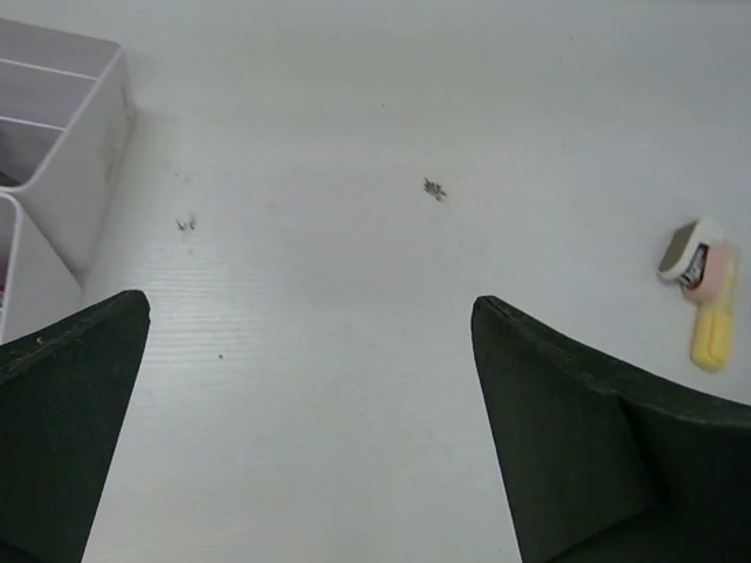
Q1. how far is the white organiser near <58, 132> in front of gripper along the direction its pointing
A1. about 138 millimeters

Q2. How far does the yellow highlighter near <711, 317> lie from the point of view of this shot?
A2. about 428 millimeters

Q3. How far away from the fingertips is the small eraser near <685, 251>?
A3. about 411 millimeters

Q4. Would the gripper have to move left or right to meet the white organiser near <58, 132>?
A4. left

